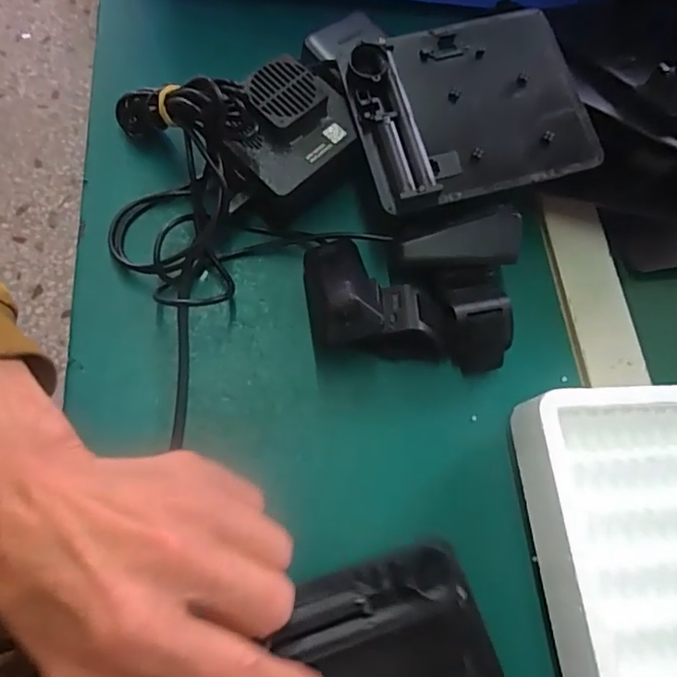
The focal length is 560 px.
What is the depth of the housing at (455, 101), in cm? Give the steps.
Opposite edges: (359, 138), (575, 87)
Actual size ~ 12.9 cm
Apparent size = sqrt((575 - 359)**2 + (138 - 87)**2) = 222 px
Distance from the camera = focal length * actual size / apparent size = 560 * 12.9 / 222 = 32.5 cm
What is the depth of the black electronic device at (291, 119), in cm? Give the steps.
Opposite edges: (240, 83), (337, 169)
Actual size ~ 7.5 cm
Apparent size = sqrt((337 - 240)**2 + (169 - 83)**2) = 130 px
Distance from the camera = focal length * actual size / apparent size = 560 * 7.5 / 130 = 32.3 cm
